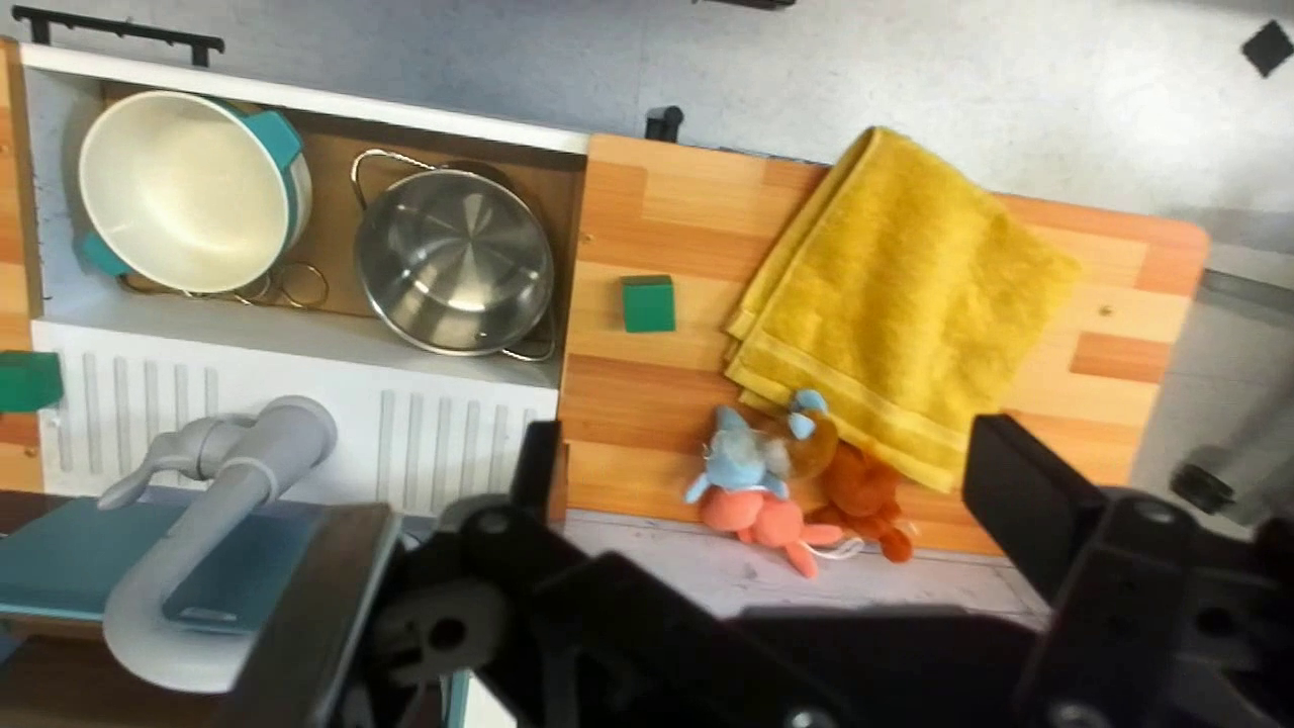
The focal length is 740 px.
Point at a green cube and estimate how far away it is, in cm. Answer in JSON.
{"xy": [649, 305], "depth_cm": 45.2}
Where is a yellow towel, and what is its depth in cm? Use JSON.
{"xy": [901, 303], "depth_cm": 45.2}
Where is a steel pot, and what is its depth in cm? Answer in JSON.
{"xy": [455, 258], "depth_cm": 51.3}
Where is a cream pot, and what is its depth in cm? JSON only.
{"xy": [182, 192], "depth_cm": 51.5}
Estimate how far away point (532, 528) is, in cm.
10.8
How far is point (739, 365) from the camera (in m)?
0.471
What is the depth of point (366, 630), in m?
0.089
